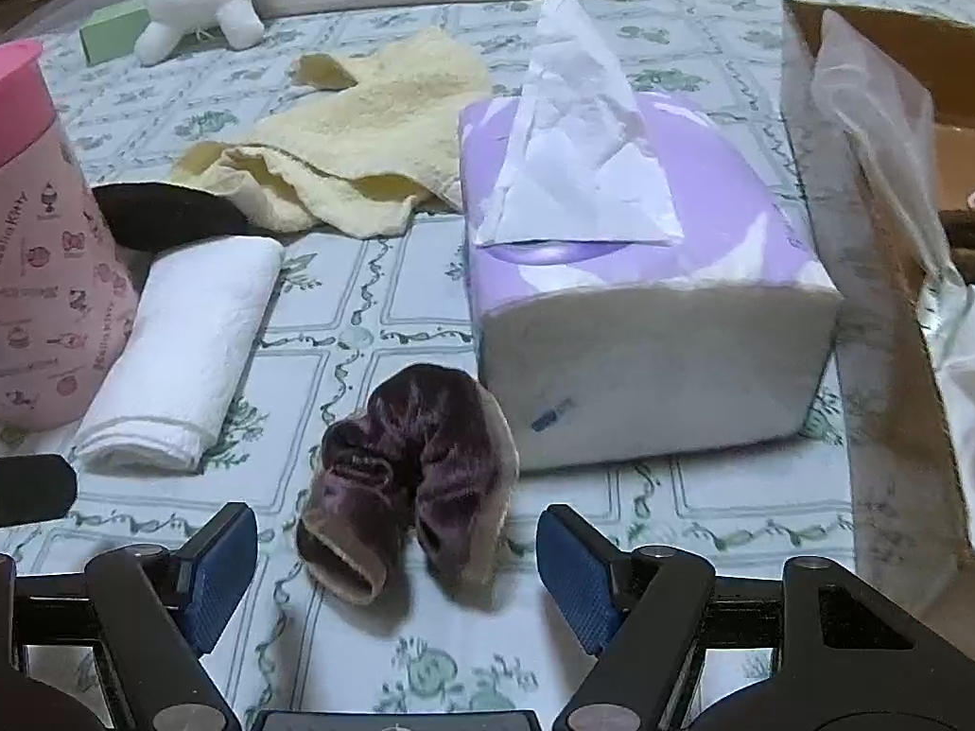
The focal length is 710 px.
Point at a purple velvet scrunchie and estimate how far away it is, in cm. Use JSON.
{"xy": [412, 473], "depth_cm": 17.6}
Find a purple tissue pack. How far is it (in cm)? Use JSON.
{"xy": [635, 269], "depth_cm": 16.4}
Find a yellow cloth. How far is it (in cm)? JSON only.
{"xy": [358, 139], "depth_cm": 35.5}
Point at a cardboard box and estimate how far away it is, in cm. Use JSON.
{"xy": [898, 281], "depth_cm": 14.7}
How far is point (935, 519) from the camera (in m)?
0.11
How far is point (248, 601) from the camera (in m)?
0.19
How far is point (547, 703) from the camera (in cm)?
15.5
